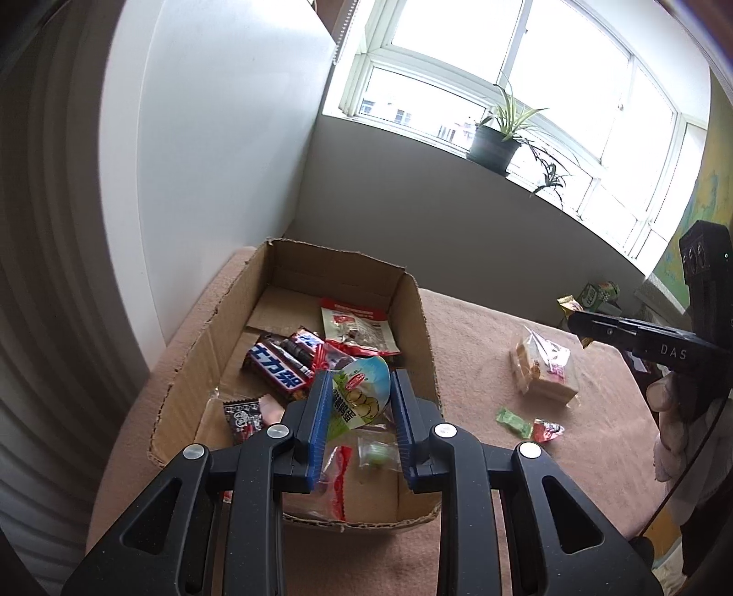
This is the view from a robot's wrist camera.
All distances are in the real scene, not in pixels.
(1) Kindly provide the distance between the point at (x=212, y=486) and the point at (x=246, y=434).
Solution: About 12.1 centimeters.
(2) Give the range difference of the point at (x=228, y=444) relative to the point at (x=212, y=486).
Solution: About 11.0 centimeters.
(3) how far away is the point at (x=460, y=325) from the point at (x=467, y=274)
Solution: About 56.7 centimeters.
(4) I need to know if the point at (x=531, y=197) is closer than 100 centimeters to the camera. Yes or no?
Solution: Yes.
